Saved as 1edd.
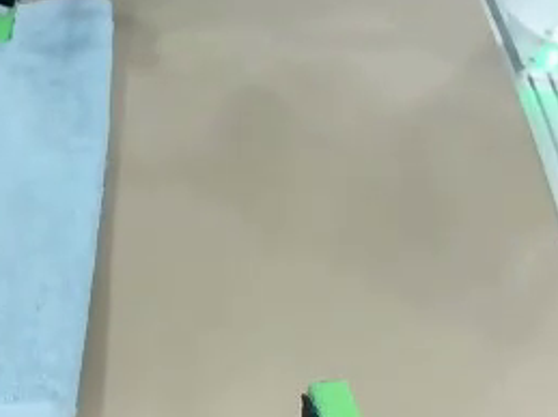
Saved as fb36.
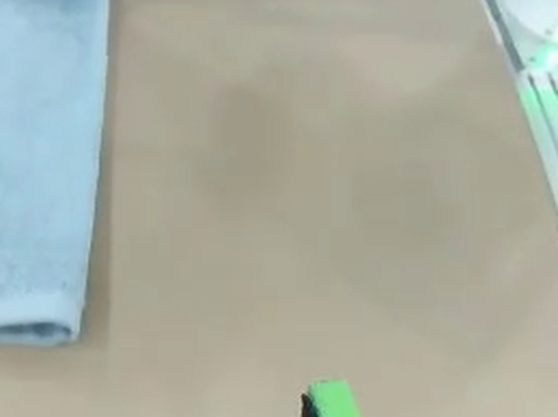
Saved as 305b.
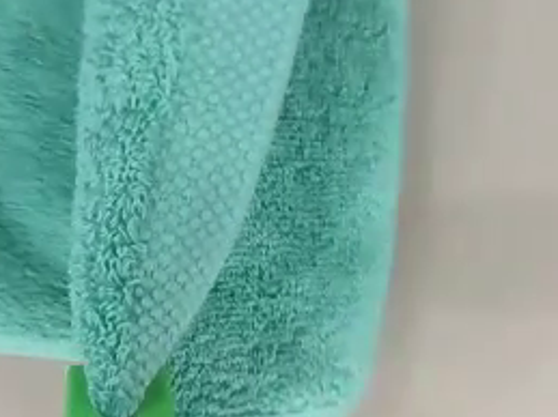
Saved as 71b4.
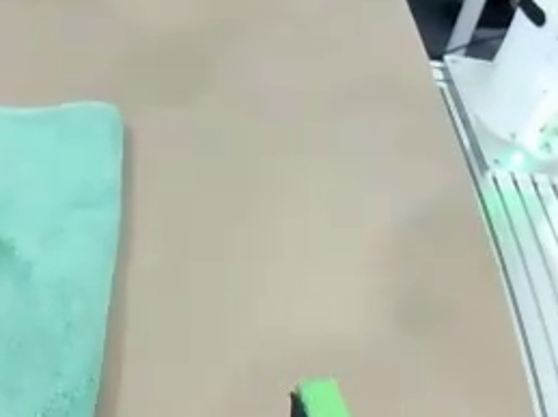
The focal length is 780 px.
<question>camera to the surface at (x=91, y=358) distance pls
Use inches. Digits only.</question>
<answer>19.8</answer>
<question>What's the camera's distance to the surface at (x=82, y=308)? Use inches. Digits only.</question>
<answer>20.8</answer>
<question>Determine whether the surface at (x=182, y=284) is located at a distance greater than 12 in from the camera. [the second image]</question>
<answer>Yes</answer>
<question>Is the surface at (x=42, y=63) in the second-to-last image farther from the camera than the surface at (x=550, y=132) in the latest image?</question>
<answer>No</answer>
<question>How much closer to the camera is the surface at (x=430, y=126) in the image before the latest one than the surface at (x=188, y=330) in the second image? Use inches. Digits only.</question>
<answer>9.4</answer>
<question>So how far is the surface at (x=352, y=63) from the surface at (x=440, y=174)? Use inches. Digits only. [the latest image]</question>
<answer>6.8</answer>
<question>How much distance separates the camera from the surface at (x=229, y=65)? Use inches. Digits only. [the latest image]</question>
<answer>30.4</answer>
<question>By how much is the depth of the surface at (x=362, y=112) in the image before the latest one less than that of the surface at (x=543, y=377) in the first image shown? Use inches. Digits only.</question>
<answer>11.3</answer>
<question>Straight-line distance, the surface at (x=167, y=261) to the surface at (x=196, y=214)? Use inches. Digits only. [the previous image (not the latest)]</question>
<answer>0.4</answer>
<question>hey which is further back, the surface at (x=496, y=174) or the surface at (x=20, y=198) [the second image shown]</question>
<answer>surface at (x=496, y=174)</answer>
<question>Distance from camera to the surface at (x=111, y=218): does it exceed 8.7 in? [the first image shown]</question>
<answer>Yes</answer>
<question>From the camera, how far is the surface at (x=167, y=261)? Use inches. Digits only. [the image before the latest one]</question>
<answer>5.4</answer>
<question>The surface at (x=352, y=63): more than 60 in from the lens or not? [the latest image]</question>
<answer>No</answer>
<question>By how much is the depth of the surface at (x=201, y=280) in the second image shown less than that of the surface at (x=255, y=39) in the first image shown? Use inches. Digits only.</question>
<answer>5.5</answer>
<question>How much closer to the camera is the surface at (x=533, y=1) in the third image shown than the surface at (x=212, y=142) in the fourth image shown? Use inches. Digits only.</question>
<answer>19.1</answer>
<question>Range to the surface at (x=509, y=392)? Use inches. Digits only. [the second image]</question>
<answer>18.2</answer>
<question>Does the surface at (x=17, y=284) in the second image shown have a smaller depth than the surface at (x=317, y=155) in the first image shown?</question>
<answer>Yes</answer>
